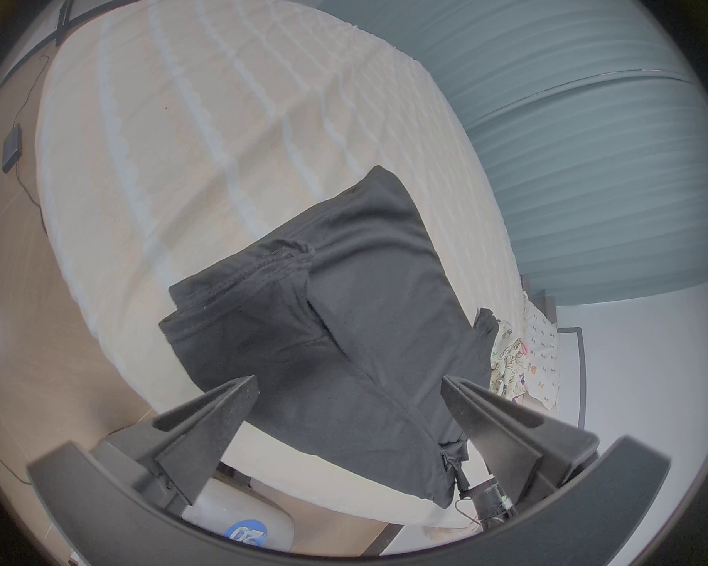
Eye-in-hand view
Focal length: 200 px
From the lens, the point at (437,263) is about 316 millimeters away.
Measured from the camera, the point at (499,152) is 1020 millimeters away.
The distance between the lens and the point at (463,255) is 424 millimeters.
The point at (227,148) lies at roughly 136 millimeters from the camera.
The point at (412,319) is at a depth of 260 millimeters.
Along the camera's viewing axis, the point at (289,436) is 133 millimeters out.
